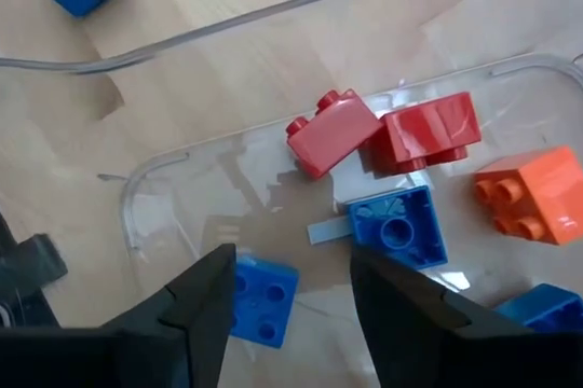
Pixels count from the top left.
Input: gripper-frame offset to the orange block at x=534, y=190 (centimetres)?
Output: Right by 9.1cm, up by 1.3cm and forward by 2.5cm
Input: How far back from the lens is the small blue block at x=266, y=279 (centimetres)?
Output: About 14.9cm
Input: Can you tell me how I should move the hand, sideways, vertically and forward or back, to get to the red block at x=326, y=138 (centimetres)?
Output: Right by 1.4cm, up by 3.0cm and forward by 3.5cm
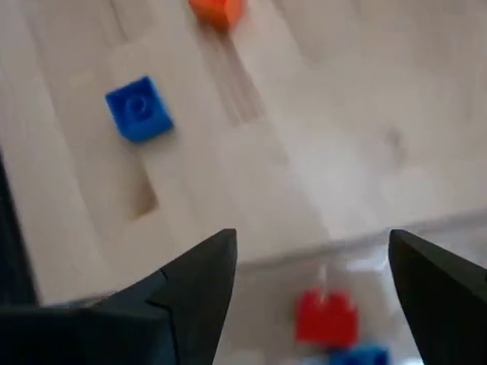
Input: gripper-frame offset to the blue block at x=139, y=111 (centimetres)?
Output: Left by 10.5cm, up by 2.5cm and forward by 12.5cm
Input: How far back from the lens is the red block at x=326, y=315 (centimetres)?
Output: About 17.6cm
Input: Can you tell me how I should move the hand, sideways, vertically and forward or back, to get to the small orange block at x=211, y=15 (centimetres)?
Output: Left by 6.3cm, up by 8.7cm and forward by 17.3cm
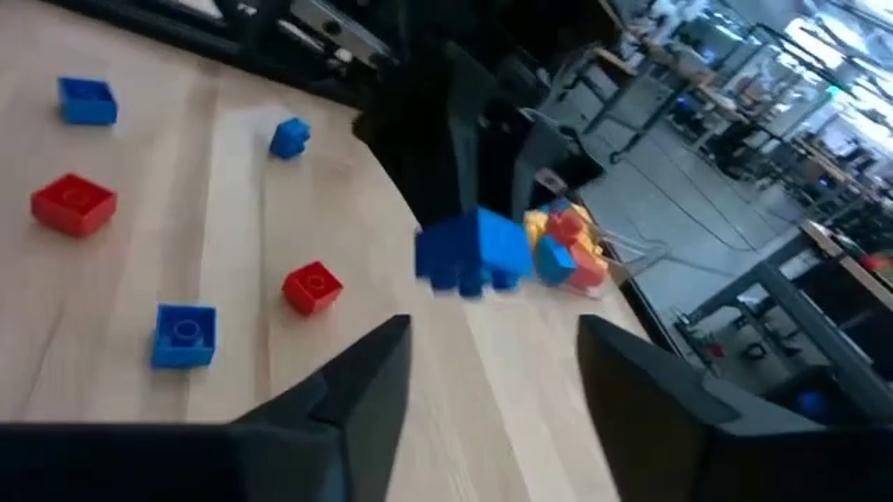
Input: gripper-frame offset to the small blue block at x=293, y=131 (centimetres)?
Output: Left by 16.7cm, up by 1.1cm and forward by 36.8cm
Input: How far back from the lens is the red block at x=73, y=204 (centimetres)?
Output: About 29.0cm
